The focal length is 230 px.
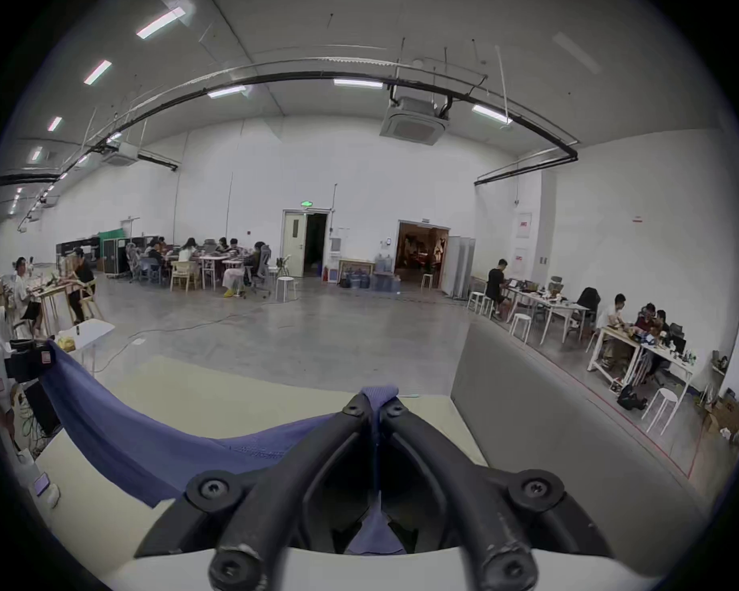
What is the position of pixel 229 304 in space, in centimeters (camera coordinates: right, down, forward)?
(-262.1, 16.3, 374.0)

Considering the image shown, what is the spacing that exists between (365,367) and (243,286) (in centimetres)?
341.4

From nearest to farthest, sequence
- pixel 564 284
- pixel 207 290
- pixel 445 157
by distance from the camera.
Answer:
pixel 207 290 → pixel 564 284 → pixel 445 157

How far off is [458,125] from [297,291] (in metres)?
6.687

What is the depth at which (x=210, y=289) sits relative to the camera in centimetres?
451.1

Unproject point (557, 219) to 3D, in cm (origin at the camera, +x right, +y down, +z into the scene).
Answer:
(604.1, -248.2, 541.3)

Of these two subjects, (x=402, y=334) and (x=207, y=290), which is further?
(x=207, y=290)

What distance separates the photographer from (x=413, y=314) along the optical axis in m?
4.570

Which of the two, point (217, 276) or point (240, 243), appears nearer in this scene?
point (217, 276)

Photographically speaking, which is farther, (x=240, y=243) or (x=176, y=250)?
(x=240, y=243)

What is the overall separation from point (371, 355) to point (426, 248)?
5.788 m

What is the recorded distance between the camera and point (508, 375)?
0.710 meters

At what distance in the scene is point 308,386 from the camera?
1908 millimetres

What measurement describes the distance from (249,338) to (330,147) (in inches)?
236.28

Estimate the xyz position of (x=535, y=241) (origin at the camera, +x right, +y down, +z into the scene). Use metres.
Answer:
(5.188, -1.720, 5.791)

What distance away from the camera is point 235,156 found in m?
5.675

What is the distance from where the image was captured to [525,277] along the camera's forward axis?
20.213ft

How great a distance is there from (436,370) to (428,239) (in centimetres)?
591.7

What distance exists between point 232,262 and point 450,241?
230.09 inches

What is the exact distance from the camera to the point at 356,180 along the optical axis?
6.225m

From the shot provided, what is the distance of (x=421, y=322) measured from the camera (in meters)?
4.154

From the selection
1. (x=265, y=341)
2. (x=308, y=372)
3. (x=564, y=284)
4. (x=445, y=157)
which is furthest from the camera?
(x=445, y=157)

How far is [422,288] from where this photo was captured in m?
7.331
